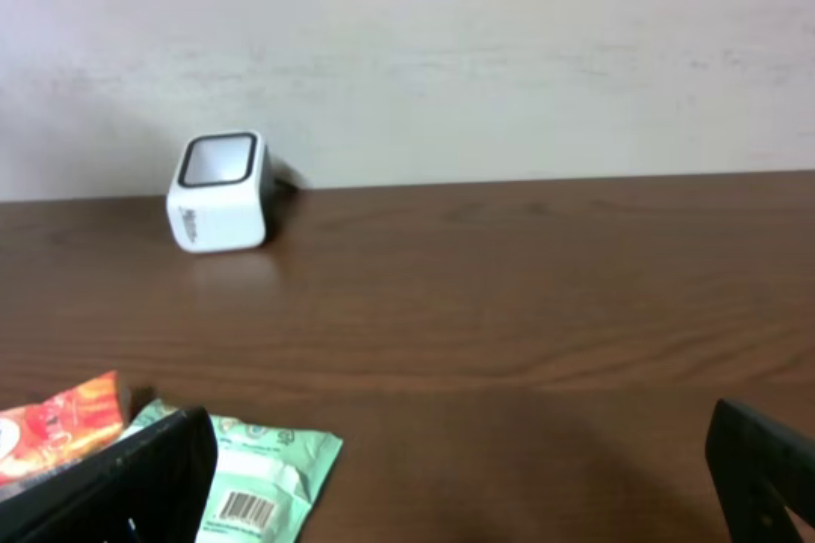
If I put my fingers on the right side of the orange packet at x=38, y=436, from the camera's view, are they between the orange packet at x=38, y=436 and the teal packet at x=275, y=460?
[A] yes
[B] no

A

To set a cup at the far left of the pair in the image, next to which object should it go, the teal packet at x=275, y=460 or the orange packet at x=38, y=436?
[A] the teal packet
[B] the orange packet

B

